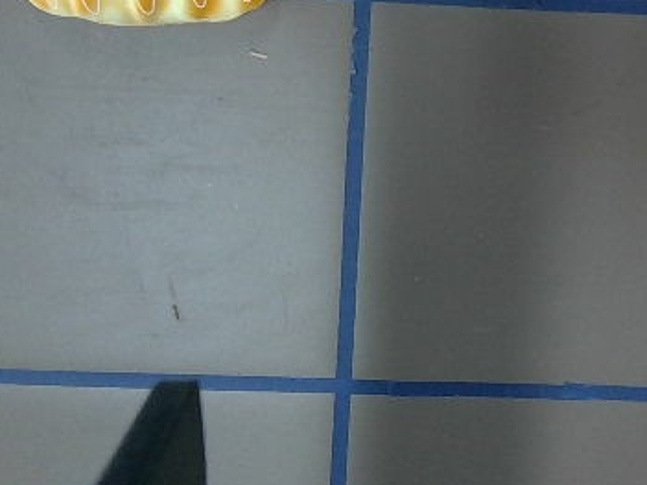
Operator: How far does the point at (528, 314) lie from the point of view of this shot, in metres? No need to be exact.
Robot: 0.53 m
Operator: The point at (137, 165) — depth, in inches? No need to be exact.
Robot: 20 in
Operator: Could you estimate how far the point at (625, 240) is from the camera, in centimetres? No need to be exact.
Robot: 51 cm
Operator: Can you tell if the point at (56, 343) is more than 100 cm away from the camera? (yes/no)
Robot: No
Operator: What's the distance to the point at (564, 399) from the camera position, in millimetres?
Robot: 541 mm
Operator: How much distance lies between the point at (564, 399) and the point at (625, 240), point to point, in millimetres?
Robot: 108 mm
